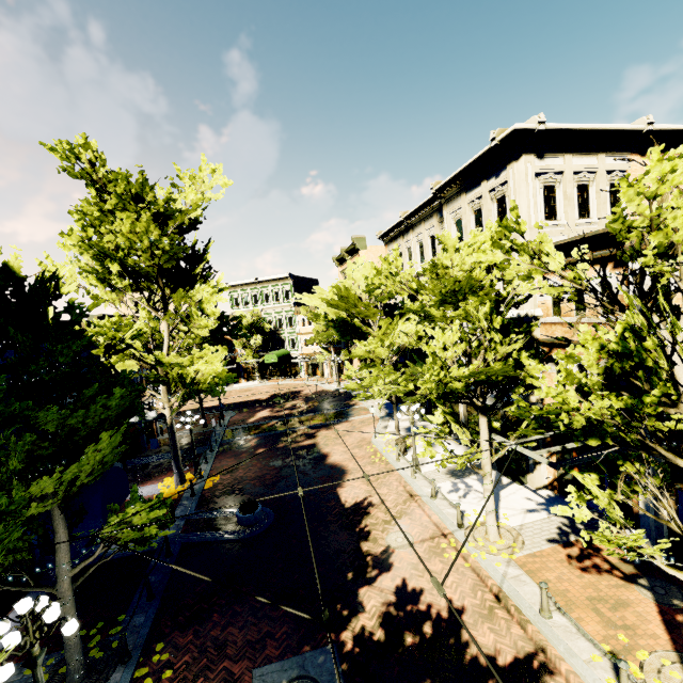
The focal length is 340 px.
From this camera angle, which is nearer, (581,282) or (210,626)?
(581,282)

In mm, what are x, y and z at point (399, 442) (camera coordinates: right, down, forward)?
(3175, 5505, 18641)

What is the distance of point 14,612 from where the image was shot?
10.8m

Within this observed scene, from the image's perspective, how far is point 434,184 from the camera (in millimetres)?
17906

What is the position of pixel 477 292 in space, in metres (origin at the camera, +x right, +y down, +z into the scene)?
(3.79, -1.35, 9.52)

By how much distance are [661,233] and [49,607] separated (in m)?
12.2

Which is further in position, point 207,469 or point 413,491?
point 207,469

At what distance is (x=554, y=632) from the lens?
8.20 metres

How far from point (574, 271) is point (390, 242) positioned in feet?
69.7

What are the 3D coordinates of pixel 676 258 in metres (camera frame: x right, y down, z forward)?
(5.50, -1.36, 5.62)

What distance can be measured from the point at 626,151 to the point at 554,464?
43.6ft

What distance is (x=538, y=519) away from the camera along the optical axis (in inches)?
487

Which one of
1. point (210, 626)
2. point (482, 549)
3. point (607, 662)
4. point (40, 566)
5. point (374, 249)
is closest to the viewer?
point (607, 662)

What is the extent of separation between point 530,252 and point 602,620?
9.16 metres

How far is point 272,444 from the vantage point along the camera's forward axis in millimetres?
23312

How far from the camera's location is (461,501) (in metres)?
14.0

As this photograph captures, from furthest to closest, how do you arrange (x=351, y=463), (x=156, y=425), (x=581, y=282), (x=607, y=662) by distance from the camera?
(x=156, y=425) > (x=351, y=463) > (x=607, y=662) > (x=581, y=282)

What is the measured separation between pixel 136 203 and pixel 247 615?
52.5 ft

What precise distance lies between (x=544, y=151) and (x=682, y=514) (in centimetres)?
1392

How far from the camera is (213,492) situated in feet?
57.2

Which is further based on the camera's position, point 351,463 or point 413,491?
point 351,463

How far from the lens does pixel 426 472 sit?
1675 centimetres

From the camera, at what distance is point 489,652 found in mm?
8047
